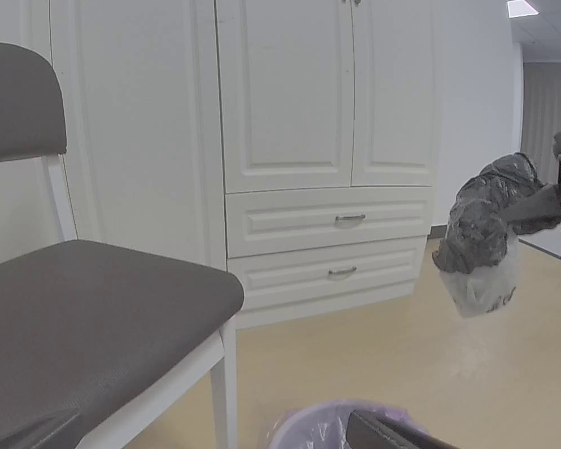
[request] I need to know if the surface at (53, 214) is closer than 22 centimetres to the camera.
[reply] no
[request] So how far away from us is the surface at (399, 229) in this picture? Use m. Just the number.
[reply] 1.054
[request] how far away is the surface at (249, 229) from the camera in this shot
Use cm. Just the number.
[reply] 82.4
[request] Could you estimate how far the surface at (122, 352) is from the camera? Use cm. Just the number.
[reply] 17.3
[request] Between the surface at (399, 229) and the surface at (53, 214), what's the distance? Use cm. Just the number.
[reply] 104.1
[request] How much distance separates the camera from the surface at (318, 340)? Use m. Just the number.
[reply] 0.892
